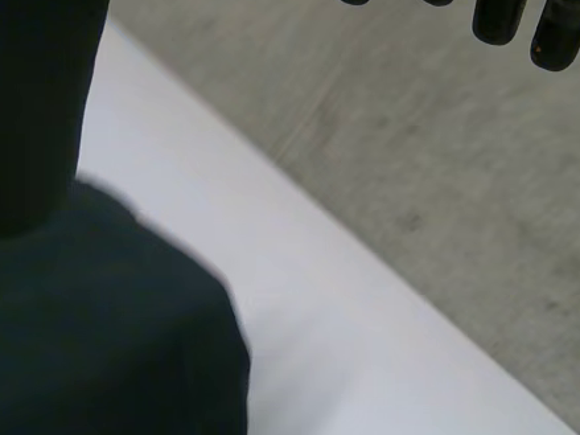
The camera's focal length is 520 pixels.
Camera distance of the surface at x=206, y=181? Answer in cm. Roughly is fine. 62 cm
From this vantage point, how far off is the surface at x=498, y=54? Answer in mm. 599 mm
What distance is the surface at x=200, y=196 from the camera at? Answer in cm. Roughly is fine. 59 cm
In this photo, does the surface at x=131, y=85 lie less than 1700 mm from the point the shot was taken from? yes
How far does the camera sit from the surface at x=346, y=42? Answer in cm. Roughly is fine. 68 cm
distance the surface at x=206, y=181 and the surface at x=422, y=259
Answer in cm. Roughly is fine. 30 cm
